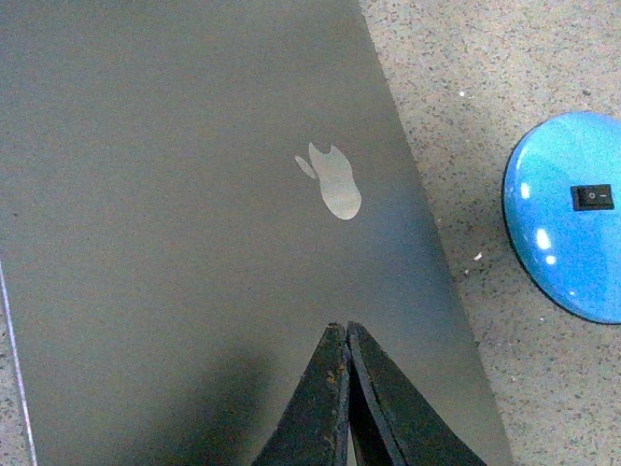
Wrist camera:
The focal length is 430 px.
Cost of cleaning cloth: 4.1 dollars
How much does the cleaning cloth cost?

4.1 dollars

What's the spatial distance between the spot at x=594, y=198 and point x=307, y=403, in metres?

0.245 meters

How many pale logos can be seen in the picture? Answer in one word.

One

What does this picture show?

A closed grey laptop with an apple logo lies on a speckled surface beside a blue round object, with a dark pointed gripper at the bottom.

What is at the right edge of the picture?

It is a shiny blue round object with a small black rectangle on it.

